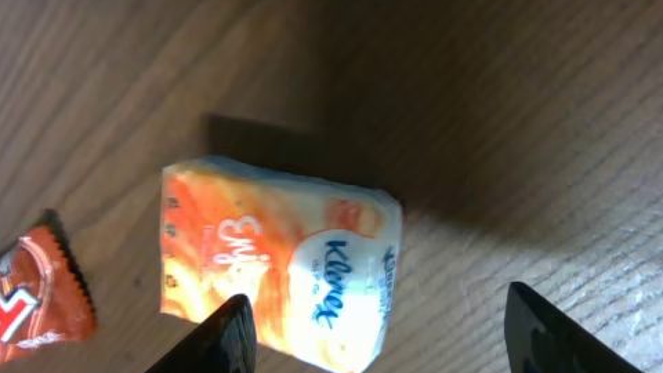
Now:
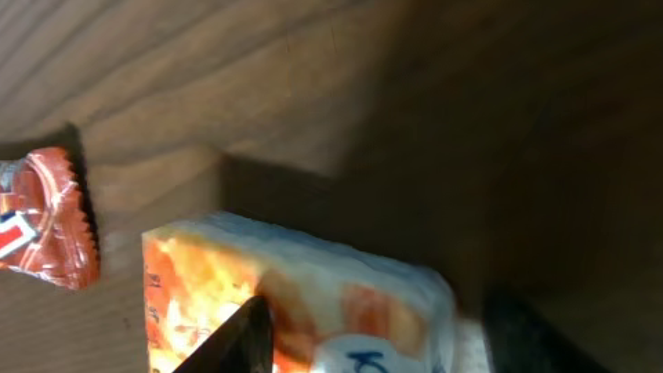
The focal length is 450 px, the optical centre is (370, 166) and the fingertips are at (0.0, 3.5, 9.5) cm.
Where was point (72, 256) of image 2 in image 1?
[71, 312]
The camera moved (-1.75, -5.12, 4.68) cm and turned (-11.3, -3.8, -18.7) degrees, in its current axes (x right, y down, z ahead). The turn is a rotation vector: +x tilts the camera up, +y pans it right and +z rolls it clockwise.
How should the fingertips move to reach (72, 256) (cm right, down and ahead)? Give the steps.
Match in image 1: (71, 312)
Lens distortion: small
Corrected for the turn = (71, 312) rotated by (11.3, 3.8, 18.7) degrees = (103, 125)
Parallax in y = 125 - 256 = -131 px
Pixels from centre = 125 - 166 = -41 px
Depth = (focal length × move down - pixels from centre × move ahead) / parallax = (450 × (-5.12) - (-41) × 4.68) / (-131) = (-2304 - (-191.88)) / (-131) = -2112.12 / (-131) = 16.1 cm
Right of the camera ≈ -10.8 cm
Down from the camera ≈ 3.3 cm
From the fingertips = (right, down, depth) - fingertips = (-10.8, 3.3, 16.1) - (0.0, 3.5, 9.5) = (-10.8, -0.2, 6.6) cm
Would the fingertips close on that exact spot? no
